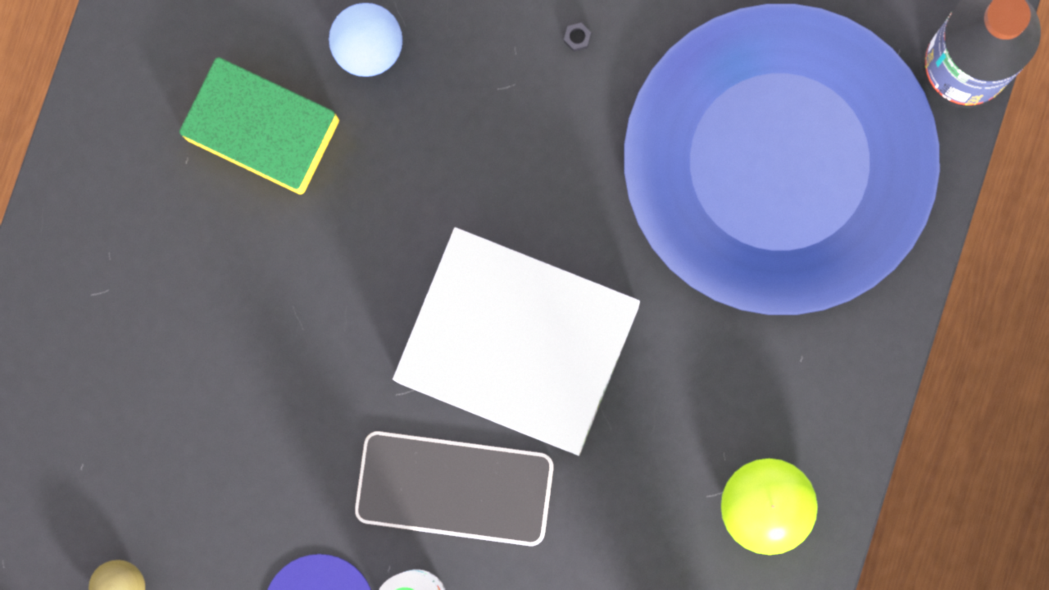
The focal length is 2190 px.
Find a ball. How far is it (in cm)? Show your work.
Location: (365, 39)
Opposite edges: (329, 39), (401, 39)
Apparent size = 401 - 329 = 72 px
Actual size: about 5.6 cm
Distance from the camera = focal length * actual size / apparent size = 2190 * 5.6 / 72 = 170.3 cm
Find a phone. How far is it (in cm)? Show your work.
Location: (454, 488)
Opposite edges: (359, 475), (547, 501)
Apparent size = sqrt((547 - 359)^2 + (501 - 475)^2) = 190 px
Actual size: about 14.7 cm
Distance from the camera = focal length * actual size / apparent size = 2190 * 14.7 / 190 = 169.4 cm
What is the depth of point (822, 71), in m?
1.715
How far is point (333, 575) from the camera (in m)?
1.694
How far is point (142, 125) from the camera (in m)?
1.736
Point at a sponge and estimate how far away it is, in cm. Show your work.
Location: (259, 125)
Opposite edges: (197, 95), (321, 155)
Apparent size = sqrt((321 - 197)^2 + (155 - 95)^2) = 138 px
Actual size: about 10.8 cm
Distance from the camera = focal length * actual size / apparent size = 2190 * 10.8 / 138 = 171.4 cm
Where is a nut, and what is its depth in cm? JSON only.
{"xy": [574, 29], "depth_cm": 172.2}
